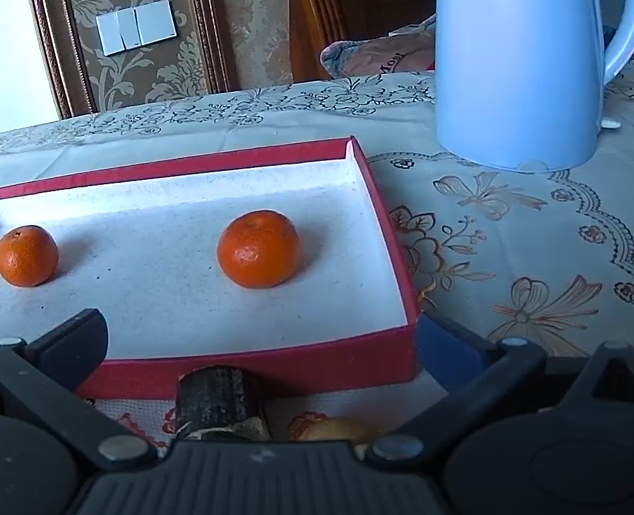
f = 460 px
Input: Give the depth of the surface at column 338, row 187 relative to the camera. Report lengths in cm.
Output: 33.1 cm
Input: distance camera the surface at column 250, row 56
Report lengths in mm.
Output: 1141 mm
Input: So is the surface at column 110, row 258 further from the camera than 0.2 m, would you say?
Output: yes
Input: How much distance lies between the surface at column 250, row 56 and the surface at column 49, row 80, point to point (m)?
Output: 0.539 m
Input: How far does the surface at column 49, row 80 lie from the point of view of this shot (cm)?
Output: 79.2 cm
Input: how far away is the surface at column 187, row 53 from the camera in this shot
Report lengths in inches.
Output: 38.6 in
